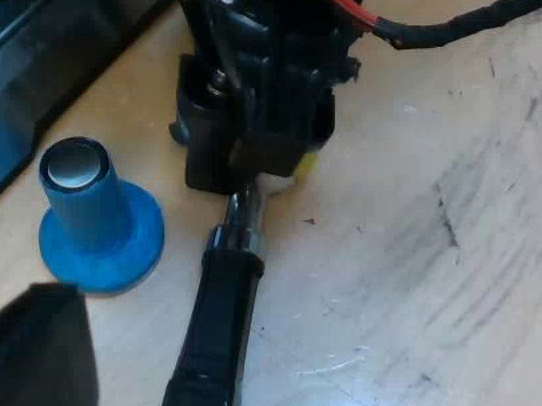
Q1. Ignoring the half of the frame that the blue tamper is in, which half remains to look at, left or right?
A. left
B. right
A1. B

Q2. Which side edge, left or right, could the blue tamper reach only after the longer sideways trip?
A. left
B. right
A2. B

